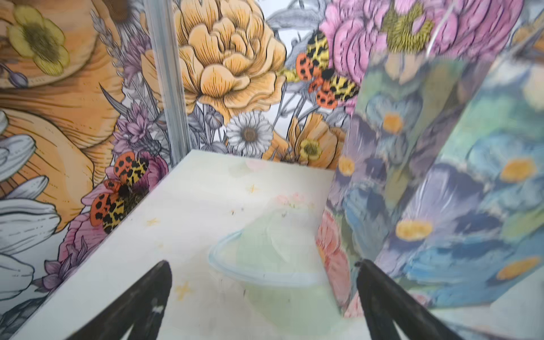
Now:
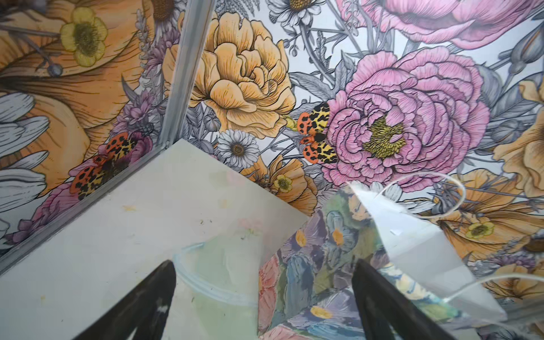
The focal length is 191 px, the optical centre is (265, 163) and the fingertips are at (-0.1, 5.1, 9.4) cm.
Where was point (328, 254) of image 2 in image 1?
[388, 154]
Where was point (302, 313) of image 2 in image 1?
[386, 247]
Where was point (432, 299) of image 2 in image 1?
out of view
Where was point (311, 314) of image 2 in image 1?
[400, 240]
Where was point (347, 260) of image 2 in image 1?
[419, 131]
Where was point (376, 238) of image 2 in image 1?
[449, 67]
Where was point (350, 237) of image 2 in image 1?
[410, 106]
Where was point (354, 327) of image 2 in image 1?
[478, 233]
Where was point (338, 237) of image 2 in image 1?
[393, 122]
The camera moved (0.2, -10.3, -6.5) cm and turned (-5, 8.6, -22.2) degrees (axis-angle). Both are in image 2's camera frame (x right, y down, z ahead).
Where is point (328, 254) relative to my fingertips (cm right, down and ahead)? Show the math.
In image 1: (388, 154)
Lens distortion: small, but non-square pixels can throw off triangulation
Estimated depth ≈ 26.4 cm
Right of the camera ≈ 8.7 cm
Down from the camera ≈ 11.7 cm
Offset = (right, down, depth) - fingertips = (8.7, 11.7, 26.4) - (-0.1, 5.1, 9.4) = (8.8, 6.6, 17.0) cm
Between the fingers? no
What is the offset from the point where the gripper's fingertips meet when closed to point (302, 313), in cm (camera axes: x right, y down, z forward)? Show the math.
In image 1: (386, 247)
Lens distortion: small, but non-square pixels can throw off triangulation
Estimated depth ≈ 25.8 cm
Right of the camera ≈ 5.0 cm
Down from the camera ≈ 19.0 cm
Offset = (right, down, depth) - fingertips = (5.0, 19.0, 25.8) - (-0.1, 5.1, 9.4) = (5.1, 13.9, 16.4) cm
Between the fingers? no
